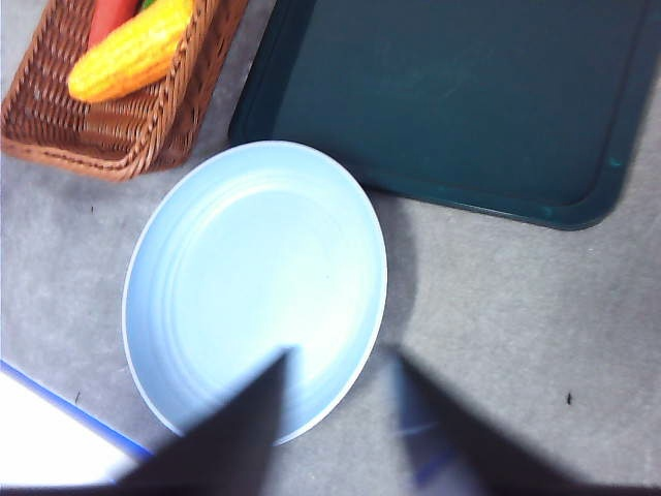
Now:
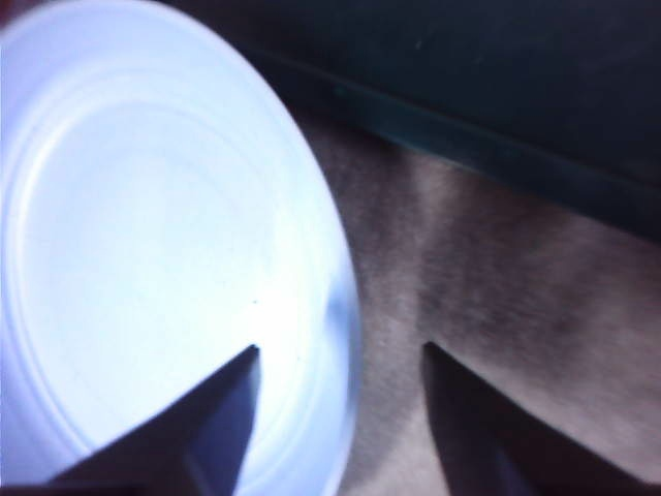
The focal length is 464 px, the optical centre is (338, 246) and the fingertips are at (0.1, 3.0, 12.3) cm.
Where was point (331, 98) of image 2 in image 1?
[368, 178]
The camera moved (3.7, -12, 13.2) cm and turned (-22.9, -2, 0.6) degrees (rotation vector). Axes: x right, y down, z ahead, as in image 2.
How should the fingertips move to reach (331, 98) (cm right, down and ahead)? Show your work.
In image 1: (368, 178)
Lens distortion: small
With the camera's turn undone = (368, 178) rotated by (22.9, 2, -0.6) degrees = (389, -37)
Disparity in y = -37 - 98 = -135 px
Pixels from centre = -37 - 246 = -283 px
Depth = (focal length · move down - pixels from centre · move ahead) / disparity = (464 · (-12) - (-283) · 13.2) / (-135) = (-5568 - (-3735.6)) / (-135) = -1832.4 / (-135) = 13.6 cm
Right of the camera = (x - centre x) · depth / focal length = (331 - 338) · 13.6 / 464 = -0.2 cm
Down from the camera = (y - centre y) · depth / focal length = (98 - 246) · 13.6 / 464 = -4.3 cm
Offset = (right, down, depth) - fingertips = (-0.2, -4.3, 13.6) - (0.1, 3.0, 12.3) = (-0.3, -7.3, 1.3) cm
Between the fingers? no
